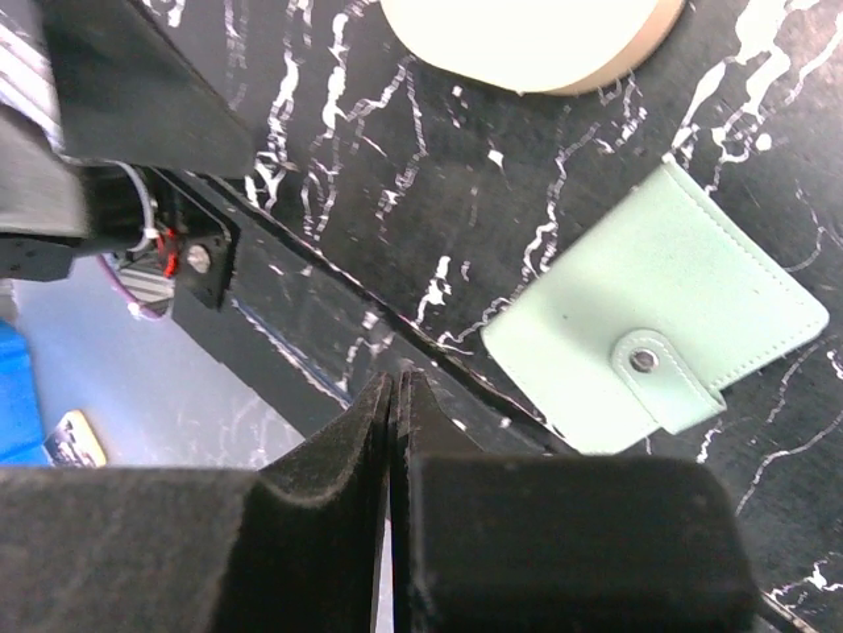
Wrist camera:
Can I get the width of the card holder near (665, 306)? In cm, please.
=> Somewhere near 10.5cm.
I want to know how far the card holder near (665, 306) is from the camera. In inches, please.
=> That's 7.3in.
